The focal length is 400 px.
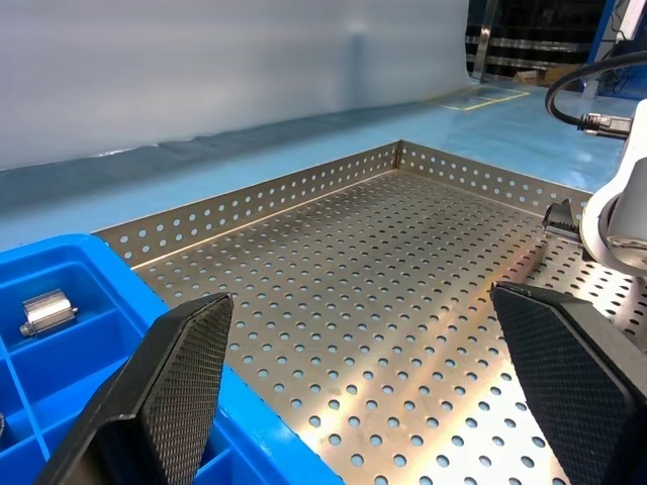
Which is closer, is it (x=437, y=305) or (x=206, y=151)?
(x=437, y=305)

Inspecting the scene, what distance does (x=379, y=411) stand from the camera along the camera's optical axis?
21.8 centimetres

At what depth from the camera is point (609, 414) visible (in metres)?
0.063

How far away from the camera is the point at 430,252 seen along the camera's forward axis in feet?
1.187

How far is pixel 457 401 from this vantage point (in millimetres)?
224

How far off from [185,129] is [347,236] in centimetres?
37.9

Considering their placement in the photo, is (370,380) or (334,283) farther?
(334,283)

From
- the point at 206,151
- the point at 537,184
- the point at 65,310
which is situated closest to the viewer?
the point at 65,310

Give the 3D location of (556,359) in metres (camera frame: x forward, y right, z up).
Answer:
(0.077, 0.046, -0.022)

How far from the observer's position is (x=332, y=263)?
343 millimetres

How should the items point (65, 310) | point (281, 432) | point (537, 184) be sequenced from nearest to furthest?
1. point (281, 432)
2. point (65, 310)
3. point (537, 184)

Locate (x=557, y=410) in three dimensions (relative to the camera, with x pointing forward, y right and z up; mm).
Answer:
(77, 46, -32)

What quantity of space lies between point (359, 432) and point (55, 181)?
1.484 feet

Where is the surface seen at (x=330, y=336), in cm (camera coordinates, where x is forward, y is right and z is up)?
(26.5, 0.5, -6.0)

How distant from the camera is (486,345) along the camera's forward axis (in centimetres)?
26.4

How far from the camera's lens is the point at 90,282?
0.786 feet

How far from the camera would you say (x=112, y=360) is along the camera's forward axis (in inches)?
8.95

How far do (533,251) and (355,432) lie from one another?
263 millimetres

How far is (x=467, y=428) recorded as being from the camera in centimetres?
21.0

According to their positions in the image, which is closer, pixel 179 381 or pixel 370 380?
pixel 179 381

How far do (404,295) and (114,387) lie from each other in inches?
10.27

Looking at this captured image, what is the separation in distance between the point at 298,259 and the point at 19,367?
0.206 metres

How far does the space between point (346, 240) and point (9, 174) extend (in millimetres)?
415
